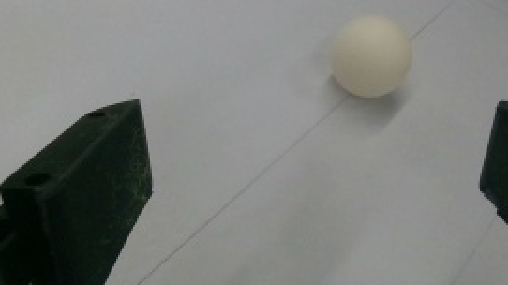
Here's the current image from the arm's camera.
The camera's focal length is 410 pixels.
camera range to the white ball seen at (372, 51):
187 mm
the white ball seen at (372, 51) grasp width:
37 mm
